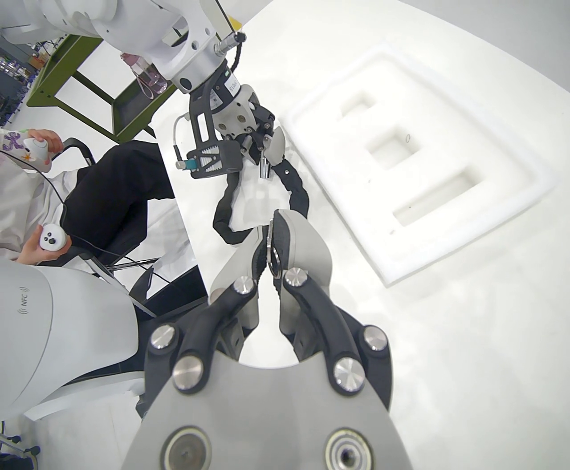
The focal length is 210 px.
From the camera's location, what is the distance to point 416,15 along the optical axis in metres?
0.337

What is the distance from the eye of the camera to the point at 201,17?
0.204 m

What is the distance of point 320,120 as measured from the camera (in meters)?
0.327

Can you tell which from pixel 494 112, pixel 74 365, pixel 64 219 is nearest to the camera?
pixel 494 112

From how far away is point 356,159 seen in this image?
29.0 cm

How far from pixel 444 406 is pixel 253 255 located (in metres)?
0.289

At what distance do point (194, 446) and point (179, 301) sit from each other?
0.850 metres

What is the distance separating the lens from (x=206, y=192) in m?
0.445

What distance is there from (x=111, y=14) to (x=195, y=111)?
10.8 cm

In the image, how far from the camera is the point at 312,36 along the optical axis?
0.427m

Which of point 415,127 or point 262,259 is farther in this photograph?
point 415,127

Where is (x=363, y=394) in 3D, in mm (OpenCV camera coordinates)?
(23, 44, 54)

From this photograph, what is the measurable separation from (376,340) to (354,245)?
0.242 metres

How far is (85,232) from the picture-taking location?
0.650 meters

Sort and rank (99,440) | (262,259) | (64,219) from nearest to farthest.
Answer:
(262,259) < (64,219) < (99,440)

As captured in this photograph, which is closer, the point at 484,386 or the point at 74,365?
the point at 484,386

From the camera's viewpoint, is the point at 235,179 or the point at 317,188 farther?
the point at 235,179

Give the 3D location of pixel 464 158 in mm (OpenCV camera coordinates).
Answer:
(223, -81, 235)

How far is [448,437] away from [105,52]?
419.6cm

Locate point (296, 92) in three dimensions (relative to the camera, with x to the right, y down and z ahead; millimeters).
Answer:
(39, -265, 408)

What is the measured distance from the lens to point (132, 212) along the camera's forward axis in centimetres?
73.4

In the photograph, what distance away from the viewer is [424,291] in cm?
24.7

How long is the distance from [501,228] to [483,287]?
0.239 ft
